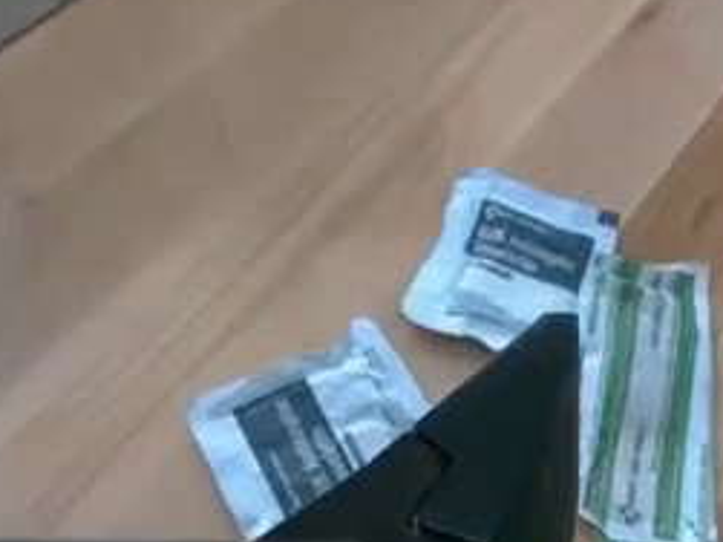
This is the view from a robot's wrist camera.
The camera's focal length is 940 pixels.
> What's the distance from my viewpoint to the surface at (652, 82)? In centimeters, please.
Approx. 30.9cm.
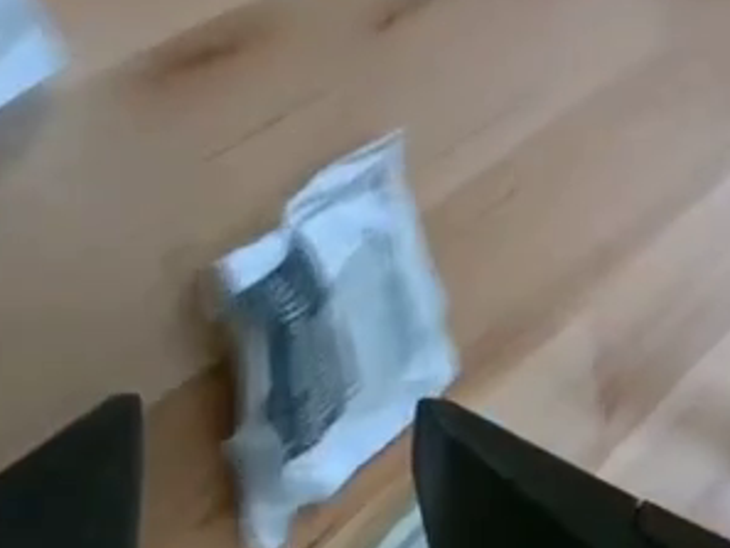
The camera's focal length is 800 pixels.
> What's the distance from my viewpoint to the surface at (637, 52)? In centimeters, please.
Approx. 18.2cm.
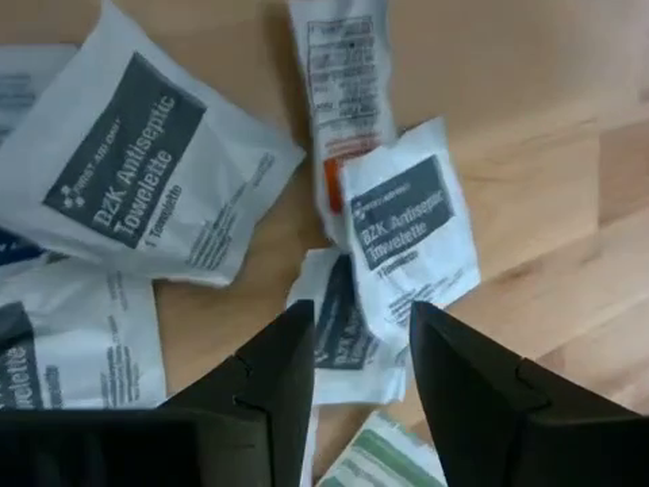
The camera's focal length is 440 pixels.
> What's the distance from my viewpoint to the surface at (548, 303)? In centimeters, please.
Approx. 17.1cm.
